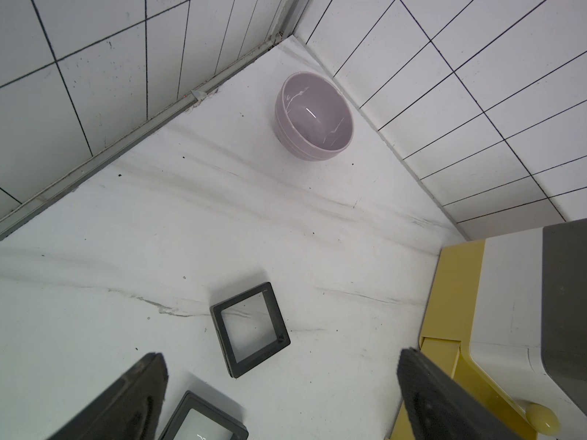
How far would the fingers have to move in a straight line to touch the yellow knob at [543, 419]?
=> 0.416 meters
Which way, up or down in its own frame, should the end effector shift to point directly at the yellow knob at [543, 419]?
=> down
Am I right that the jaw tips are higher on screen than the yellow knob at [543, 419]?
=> yes
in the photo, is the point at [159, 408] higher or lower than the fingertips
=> lower
